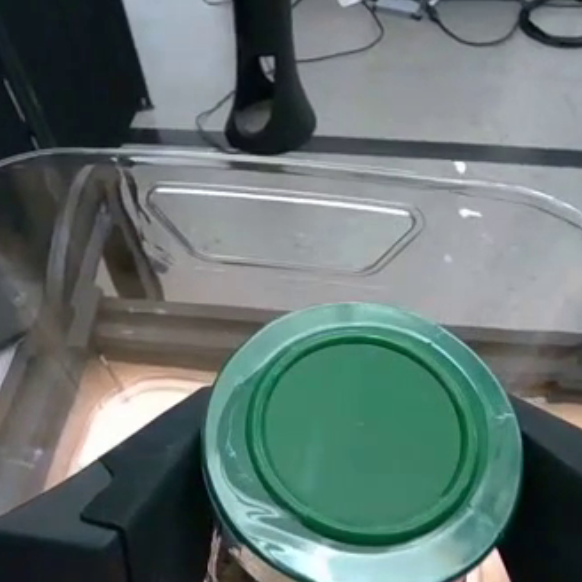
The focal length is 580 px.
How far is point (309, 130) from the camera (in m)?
1.67
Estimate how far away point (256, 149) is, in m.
1.65
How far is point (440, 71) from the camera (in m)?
1.81
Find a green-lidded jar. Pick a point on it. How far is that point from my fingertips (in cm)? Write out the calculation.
Where the fingertips would meet: pixel (336, 416), depth ≈ 11.0 cm
Green-lidded jar: pixel (362, 449), depth ≈ 7.8 cm
Forward = object depth − fingertip depth = 7.8 − 11.0 = -3.2 cm
Right of the fingertips ≈ 0.1 cm
Down from the fingertips ≈ -0.1 cm
Total distance = √(forward² + right² + down²) = √((-3.2)² + 0.1² + (-0.1)²) = 3.2 cm
